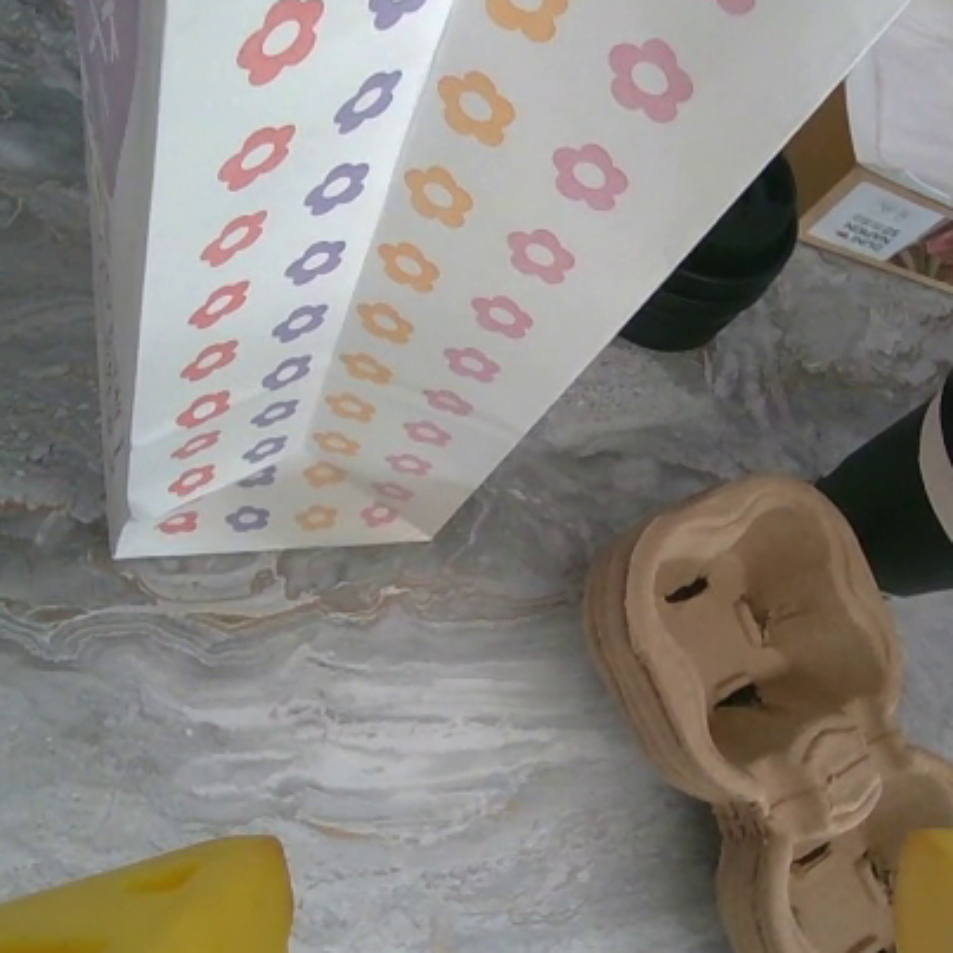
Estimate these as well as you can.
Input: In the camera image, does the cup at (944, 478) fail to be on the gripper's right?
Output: no
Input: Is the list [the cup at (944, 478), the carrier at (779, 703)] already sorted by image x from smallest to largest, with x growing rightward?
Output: no
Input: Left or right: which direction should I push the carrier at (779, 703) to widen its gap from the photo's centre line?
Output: right
